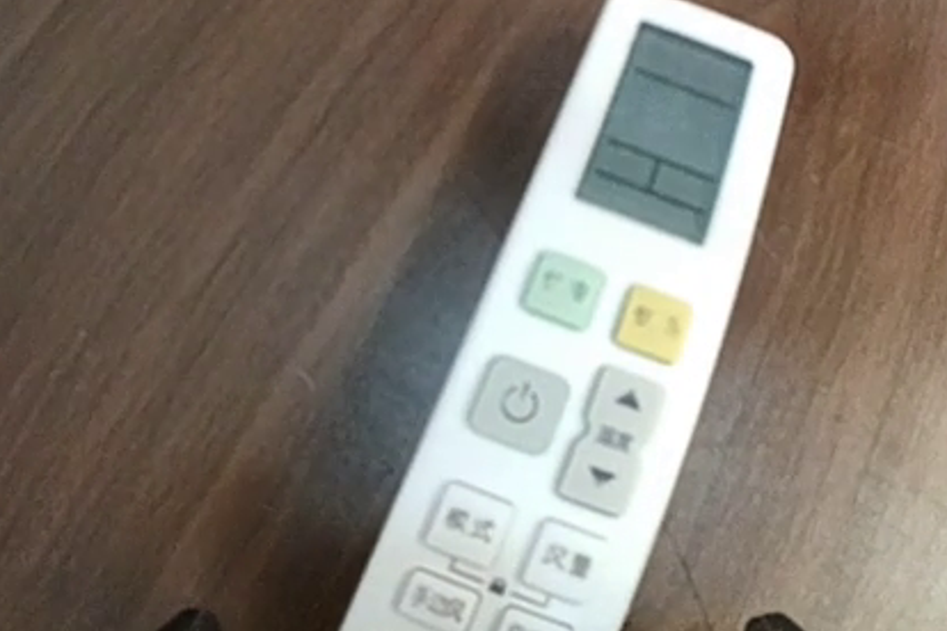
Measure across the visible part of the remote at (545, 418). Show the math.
Real size ≈ 3.5 cm
Edge pixels: (448, 377), (676, 474)
Size in pixels = sqrt((676 - 448)^2 + (474 - 377)^2) = 248 px
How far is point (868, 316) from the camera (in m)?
0.130
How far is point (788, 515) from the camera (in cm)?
11.8
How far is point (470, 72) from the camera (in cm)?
14.7
